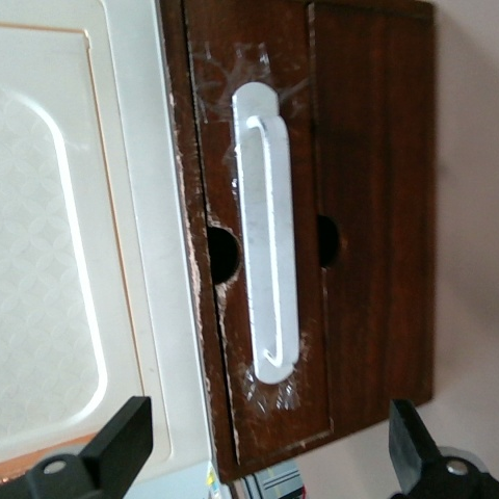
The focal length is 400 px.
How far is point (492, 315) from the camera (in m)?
0.313
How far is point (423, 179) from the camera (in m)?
0.335
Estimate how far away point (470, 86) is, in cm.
29.5
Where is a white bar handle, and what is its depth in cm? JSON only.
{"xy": [271, 239], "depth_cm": 26.4}
